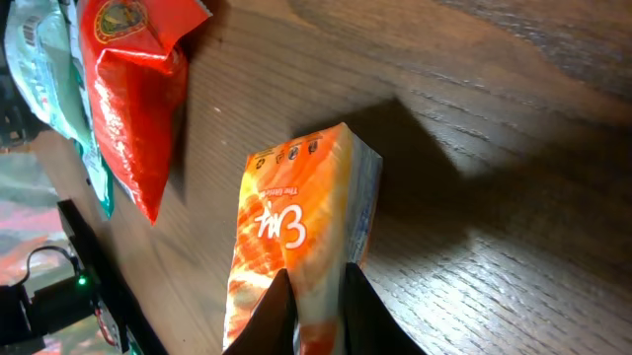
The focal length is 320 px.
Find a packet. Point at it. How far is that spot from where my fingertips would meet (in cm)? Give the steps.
Where the fingertips would meet: at (312, 293), depth ≈ 9.5 cm
Packet: at (308, 193), depth ≈ 9.0 cm
Forward = object depth - fingertip depth = 9.0 - 9.5 = -0.5 cm
Right of the fingertips ≈ -0.1 cm
Down from the fingertips ≈ -3.0 cm
Straight-line distance = √(forward² + right² + down²) = √((-0.5)² + (-0.1)² + (-3.0)²) = 3.0 cm
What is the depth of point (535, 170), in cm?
8.1
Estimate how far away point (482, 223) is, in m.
0.093
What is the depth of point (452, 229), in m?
0.099
